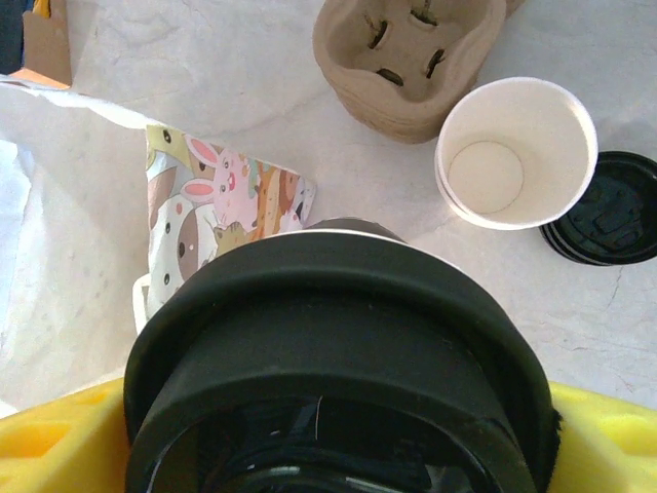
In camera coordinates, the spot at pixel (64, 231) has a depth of four hundred sixty-four millimetres.
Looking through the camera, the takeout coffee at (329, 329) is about sixty-two millimetres away.
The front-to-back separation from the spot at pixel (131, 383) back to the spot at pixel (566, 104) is one hundred fifty-four millimetres.
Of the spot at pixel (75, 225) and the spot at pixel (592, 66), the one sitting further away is the spot at pixel (75, 225).
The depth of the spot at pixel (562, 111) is two hundred thirty-five millimetres.
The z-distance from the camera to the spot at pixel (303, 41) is four hundred eight millimetres.
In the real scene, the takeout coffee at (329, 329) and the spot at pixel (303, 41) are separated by four hundred twelve millimetres, point to point.
